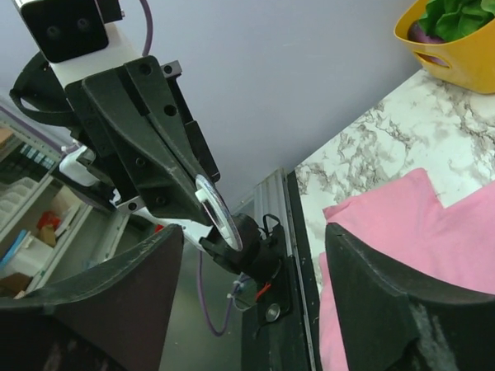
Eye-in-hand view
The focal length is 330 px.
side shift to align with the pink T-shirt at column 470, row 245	Right: 239 millimetres.
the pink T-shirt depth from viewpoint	364 millimetres.
